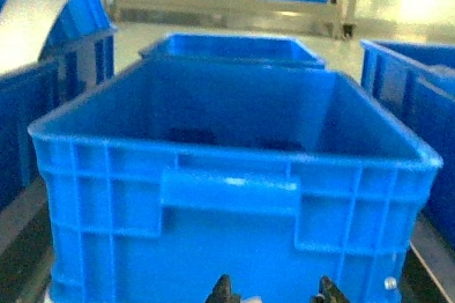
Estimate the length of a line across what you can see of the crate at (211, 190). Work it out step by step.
Actual size ≈ 29.1 cm
Endpoints: (45, 179), (422, 205)
Apparent size = sqrt((422 - 45)^2 + (205 - 179)^2) = 378 px
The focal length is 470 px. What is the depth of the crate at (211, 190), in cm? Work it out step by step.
Distance = focal length * actual size / apparent size = 470 * 29.1 / 378 = 36.2 cm
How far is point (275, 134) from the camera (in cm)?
76.6
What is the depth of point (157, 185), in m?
0.35
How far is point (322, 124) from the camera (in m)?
0.74
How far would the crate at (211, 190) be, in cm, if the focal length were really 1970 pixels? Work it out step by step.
Distance = focal length * actual size / apparent size = 1970 * 29.1 / 378 = 151.7 cm
